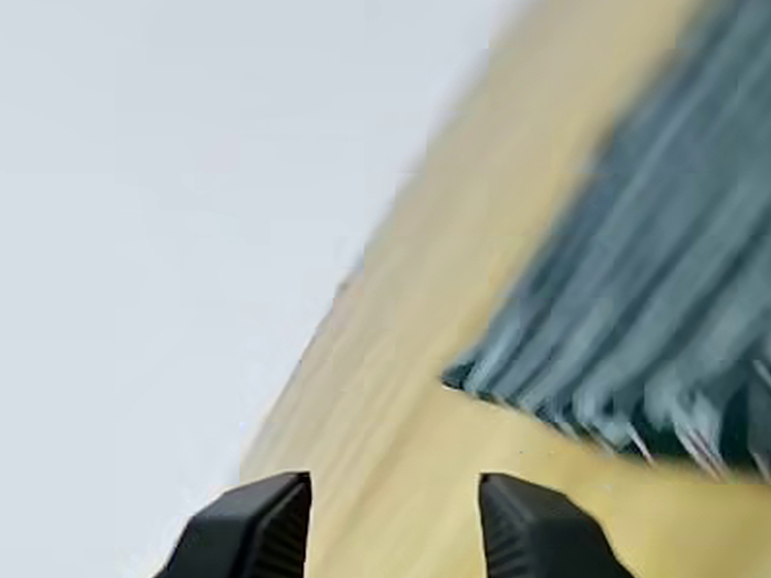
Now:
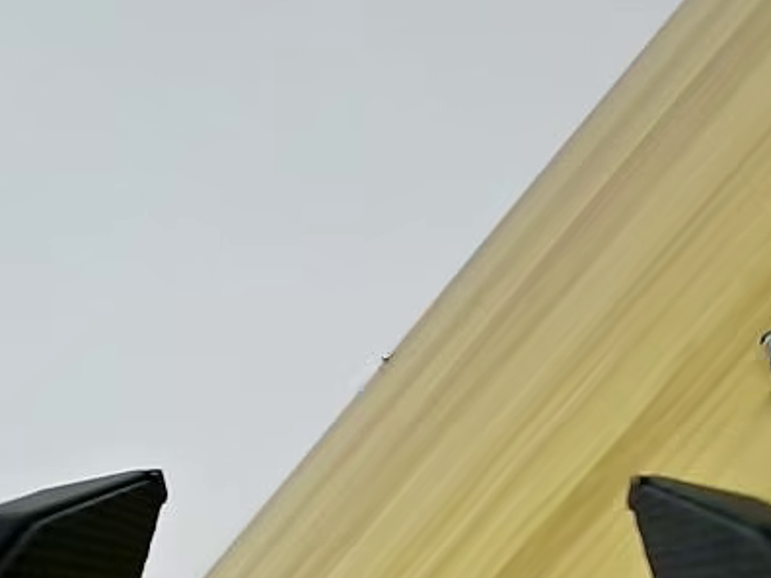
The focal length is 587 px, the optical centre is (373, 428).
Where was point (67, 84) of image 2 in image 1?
[7, 19]
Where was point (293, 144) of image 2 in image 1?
[226, 50]
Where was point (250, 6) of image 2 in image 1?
out of view
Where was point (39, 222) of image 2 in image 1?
[6, 157]
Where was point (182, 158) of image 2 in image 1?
[124, 77]
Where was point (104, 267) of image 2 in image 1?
[71, 193]
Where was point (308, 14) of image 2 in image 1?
out of view
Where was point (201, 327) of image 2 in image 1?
[168, 240]
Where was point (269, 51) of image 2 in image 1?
out of view
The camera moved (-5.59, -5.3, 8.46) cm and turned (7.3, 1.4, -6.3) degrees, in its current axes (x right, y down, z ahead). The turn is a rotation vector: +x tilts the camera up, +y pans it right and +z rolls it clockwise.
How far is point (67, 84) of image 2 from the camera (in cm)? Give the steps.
Match in image 1: (7, 19)
Lens distortion: small
With the camera's turn undone = (7, 19) rotated by (-7.3, -1.4, 6.3) degrees = (57, 82)
Parallax in x = 57 - 67 = -10 px
Pixels from centre = 57 - 373 = -316 px
Depth = (focal length * move right - pixels from centre * move ahead) / parallax = (587 * (-5.59) - (-316) * 8.46) / (-10) = (-3281.33 - (-2673.36)) / (-10) = -607.97 / (-10) = 60.8 cm
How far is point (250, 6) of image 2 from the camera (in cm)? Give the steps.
Match in image 1: out of view, so can't triangulate
Depth by eye ≈ 61.5 cm
